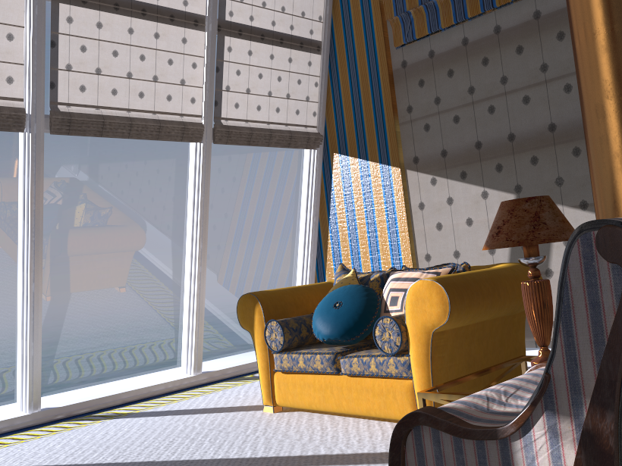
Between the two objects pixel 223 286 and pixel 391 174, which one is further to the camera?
pixel 223 286

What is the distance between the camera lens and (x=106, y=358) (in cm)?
2749

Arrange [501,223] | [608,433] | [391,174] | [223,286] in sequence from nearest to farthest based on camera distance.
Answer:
[608,433] < [501,223] < [391,174] < [223,286]

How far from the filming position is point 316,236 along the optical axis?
7.06m

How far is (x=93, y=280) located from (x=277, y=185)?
9601 mm

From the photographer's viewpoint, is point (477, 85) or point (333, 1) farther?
point (333, 1)

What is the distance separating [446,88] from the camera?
19.4 ft

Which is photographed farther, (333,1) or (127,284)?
(127,284)

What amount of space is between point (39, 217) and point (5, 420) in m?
1.53

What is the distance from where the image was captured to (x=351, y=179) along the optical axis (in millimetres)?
6717

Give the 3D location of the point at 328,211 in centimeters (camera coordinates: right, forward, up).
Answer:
(18, 696, 22)

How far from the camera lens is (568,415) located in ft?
5.08

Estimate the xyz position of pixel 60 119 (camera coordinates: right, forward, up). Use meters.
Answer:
(-1.85, 4.97, 0.84)

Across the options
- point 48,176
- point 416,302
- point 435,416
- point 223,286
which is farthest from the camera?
point 223,286

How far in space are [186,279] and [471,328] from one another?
9.12 m

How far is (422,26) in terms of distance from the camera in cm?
599

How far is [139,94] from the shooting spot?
17.9 ft

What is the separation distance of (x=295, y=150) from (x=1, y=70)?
28.1 metres

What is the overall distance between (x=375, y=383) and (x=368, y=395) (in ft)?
0.32

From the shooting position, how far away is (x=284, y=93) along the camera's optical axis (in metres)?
6.53

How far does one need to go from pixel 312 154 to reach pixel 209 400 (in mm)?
2818

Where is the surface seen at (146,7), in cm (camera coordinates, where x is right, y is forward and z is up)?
(-132, 539, 181)

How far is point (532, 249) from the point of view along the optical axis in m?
3.11
